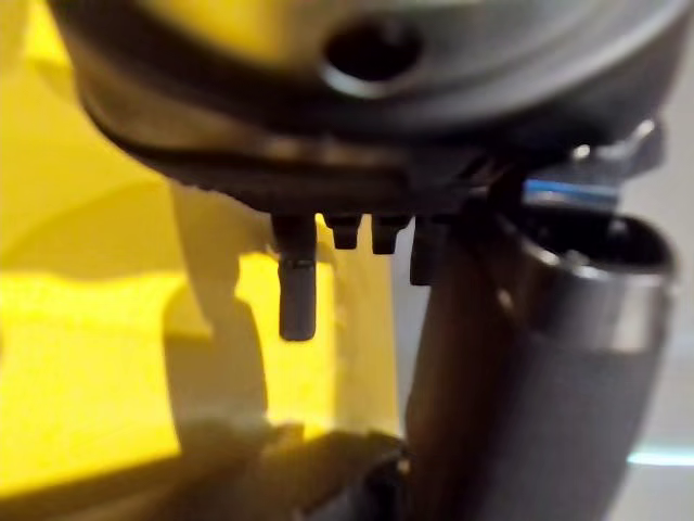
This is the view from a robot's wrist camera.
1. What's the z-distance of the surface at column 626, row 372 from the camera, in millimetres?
41
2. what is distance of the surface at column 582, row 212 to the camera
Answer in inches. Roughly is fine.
2
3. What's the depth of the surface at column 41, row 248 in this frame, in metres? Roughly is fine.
0.08
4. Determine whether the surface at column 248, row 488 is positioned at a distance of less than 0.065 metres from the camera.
No
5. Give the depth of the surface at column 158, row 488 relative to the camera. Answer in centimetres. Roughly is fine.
10
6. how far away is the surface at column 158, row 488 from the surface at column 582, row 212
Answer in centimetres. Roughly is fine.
13
